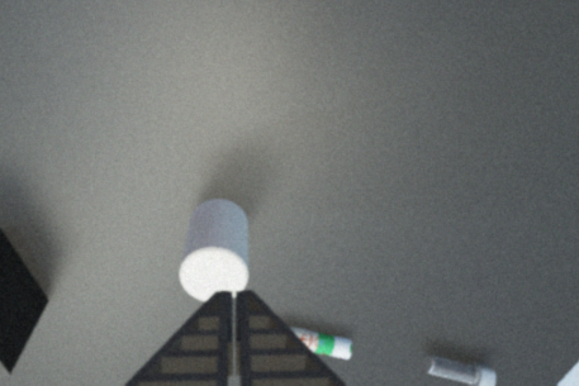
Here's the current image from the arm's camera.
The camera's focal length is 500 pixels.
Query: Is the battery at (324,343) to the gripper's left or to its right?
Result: Right.
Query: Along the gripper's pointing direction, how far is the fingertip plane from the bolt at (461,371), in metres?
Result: Approximately 0.073 metres.
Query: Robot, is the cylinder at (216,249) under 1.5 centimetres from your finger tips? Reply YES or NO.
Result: NO.
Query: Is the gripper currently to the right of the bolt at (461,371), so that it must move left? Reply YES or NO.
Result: NO.
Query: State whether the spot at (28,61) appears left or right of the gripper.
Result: Left.
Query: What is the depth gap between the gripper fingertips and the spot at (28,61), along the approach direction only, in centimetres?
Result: Approximately 7.2 centimetres.
